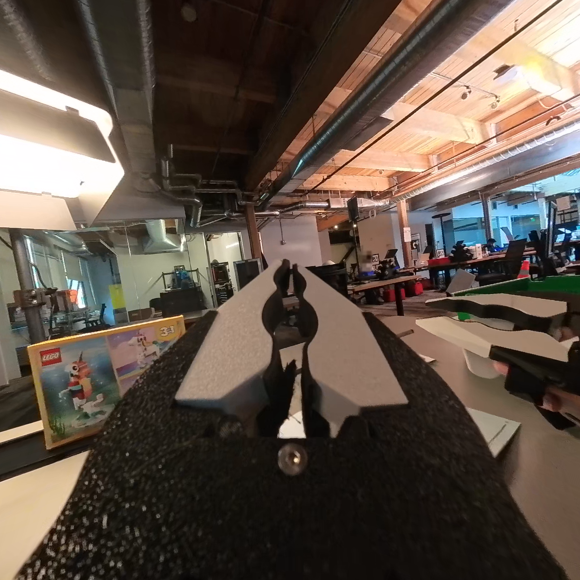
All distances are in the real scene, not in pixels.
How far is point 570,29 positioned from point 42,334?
5.674 m

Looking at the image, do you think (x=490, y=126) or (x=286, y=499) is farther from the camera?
(x=490, y=126)

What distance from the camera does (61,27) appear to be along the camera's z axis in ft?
7.054

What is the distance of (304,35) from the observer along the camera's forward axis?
2.561 m

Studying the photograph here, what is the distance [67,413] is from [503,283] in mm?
769

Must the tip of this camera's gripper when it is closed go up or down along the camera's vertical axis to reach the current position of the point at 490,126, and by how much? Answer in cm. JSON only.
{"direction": "up", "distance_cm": 329.8}

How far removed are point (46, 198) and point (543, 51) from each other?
5.637m

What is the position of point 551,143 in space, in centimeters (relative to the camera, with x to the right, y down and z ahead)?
(476.3, -268.0, 443.8)

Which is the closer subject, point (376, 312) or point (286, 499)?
point (286, 499)

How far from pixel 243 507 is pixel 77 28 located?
371.5cm

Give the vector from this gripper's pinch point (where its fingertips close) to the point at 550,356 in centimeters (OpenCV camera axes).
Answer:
(18.4, 6.2, 1.9)

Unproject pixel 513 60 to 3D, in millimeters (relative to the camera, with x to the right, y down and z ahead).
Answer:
(2706, -2783, 2948)

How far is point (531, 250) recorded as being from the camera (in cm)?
379.9

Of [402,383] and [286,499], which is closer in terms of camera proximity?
[286,499]

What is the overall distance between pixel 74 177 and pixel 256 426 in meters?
0.566

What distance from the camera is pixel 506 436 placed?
8.85 inches

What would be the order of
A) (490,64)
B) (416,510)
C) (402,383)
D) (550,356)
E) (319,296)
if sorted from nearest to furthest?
1. (416,510)
2. (402,383)
3. (319,296)
4. (550,356)
5. (490,64)

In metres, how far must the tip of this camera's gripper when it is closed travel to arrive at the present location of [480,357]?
0.196

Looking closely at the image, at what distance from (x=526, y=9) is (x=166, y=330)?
4.526m

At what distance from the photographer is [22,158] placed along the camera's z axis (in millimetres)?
349

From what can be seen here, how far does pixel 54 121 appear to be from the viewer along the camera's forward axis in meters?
0.330

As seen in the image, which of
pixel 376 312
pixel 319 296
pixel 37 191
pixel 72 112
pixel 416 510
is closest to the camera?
pixel 416 510

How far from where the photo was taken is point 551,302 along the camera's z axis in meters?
0.206

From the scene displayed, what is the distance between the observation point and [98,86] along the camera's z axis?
2624 millimetres

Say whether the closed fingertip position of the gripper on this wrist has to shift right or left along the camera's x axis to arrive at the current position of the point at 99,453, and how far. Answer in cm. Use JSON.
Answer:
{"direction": "left", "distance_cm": 4.2}

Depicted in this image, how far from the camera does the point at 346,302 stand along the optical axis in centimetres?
10.1

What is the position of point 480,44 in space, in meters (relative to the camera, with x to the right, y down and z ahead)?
(2.118, -2.722, 2.702)
